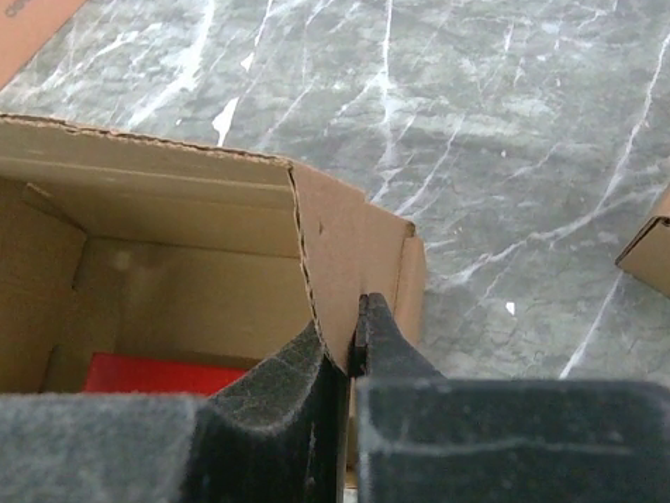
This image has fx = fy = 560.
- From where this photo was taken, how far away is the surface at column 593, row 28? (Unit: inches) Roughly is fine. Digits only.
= 11
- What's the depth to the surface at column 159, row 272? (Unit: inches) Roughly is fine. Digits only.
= 11
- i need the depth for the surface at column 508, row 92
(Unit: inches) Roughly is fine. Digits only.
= 11
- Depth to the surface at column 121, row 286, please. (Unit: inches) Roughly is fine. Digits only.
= 11
